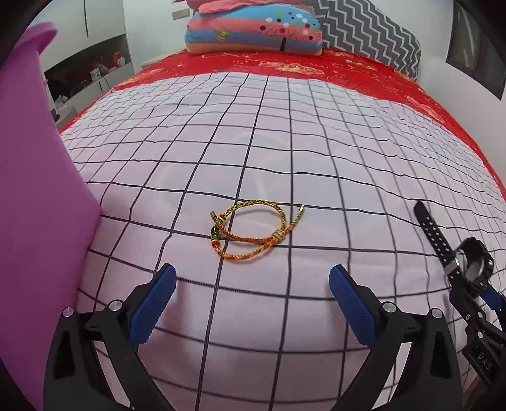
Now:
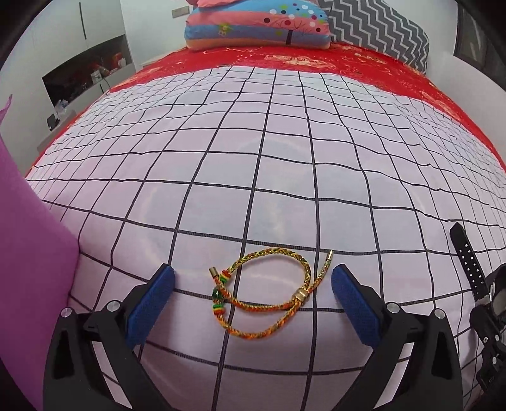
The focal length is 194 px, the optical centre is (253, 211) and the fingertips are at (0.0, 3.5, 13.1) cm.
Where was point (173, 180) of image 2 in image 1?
[183, 161]
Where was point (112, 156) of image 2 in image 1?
[128, 143]
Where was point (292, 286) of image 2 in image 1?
[271, 228]
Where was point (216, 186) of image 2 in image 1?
[216, 165]
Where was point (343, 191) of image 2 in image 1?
[313, 168]
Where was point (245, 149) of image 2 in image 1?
[238, 141]
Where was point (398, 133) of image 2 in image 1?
[370, 131]
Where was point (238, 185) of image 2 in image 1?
[233, 164]
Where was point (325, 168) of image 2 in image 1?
[300, 153]
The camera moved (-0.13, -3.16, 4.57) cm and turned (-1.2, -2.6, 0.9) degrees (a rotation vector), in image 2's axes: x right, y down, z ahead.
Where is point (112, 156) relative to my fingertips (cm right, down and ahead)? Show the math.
Same point in image 1: (128, 143)
Lens distortion: too large to triangulate
Estimated depth ≈ 17.6 cm
Right of the camera ≈ -16.4 cm
Down from the camera ≈ -6.4 cm
Offset = (right, down, depth) - fingertips = (-16.4, -6.4, 17.6) - (0.0, 3.5, 13.1) = (-16.4, -9.9, 4.5) cm
Would closing now pinch that exact spot? no
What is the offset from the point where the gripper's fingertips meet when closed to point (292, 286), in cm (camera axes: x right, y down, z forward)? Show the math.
Same point in image 1: (271, 228)
Lens distortion: too large to triangulate
Estimated depth ≈ 10.1 cm
Right of the camera ≈ 2.2 cm
Down from the camera ≈ 4.2 cm
Offset = (right, down, depth) - fingertips = (2.2, 4.2, 10.1) - (0.0, 3.5, 13.1) = (2.2, 0.7, -3.0) cm
Would closing now pinch that exact spot? maybe
